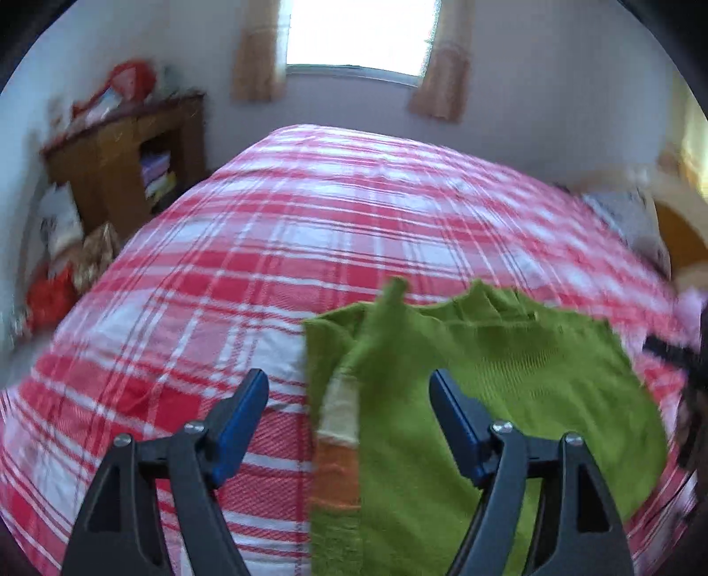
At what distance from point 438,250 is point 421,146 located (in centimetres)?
79.1

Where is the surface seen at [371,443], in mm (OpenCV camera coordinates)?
(15, 84, 144)

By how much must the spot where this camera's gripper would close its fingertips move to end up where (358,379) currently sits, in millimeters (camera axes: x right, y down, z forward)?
(8, 13, 29)

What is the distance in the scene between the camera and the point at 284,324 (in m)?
0.215

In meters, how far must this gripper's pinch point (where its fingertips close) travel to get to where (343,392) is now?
0.027

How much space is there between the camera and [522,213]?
54.0 cm

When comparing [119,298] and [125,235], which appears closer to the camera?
[119,298]

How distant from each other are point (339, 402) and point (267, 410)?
0.053m

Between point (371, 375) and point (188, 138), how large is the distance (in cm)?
195.7

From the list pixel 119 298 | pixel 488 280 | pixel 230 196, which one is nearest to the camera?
pixel 119 298

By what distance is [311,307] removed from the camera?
0.763 feet

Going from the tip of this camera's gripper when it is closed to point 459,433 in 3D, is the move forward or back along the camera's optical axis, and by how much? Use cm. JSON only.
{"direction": "back", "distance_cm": 5.2}

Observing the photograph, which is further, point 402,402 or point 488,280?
point 488,280

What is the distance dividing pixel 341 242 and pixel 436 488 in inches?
10.48

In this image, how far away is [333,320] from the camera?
8.35 inches

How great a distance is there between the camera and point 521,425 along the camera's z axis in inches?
6.51

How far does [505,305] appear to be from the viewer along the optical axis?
0.254m

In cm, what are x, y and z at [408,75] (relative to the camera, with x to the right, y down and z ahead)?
(43.3, -154.8, 134.2)

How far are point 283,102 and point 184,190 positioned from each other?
0.919 m

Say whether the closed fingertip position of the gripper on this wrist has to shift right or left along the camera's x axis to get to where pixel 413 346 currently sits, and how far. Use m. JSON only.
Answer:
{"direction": "right", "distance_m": 0.051}

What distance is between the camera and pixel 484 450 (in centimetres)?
6.6

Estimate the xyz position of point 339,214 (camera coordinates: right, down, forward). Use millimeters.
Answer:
(-8, -121, 366)

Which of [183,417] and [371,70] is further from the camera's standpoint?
[371,70]

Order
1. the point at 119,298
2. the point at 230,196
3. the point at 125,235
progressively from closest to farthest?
1. the point at 119,298
2. the point at 230,196
3. the point at 125,235

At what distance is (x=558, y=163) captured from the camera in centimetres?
144.3

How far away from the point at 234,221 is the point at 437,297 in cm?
26.5

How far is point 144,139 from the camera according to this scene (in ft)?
3.084
